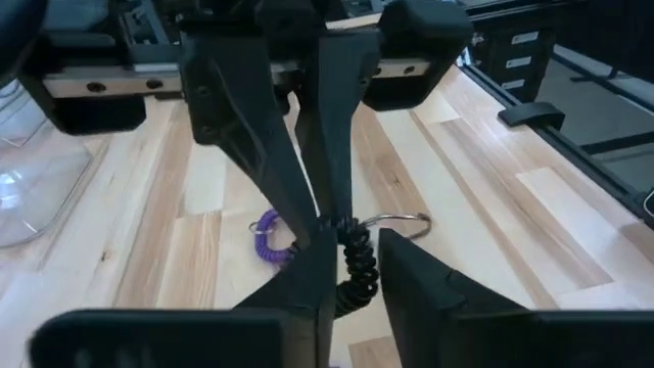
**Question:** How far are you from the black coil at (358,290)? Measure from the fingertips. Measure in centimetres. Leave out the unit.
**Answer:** 1.5

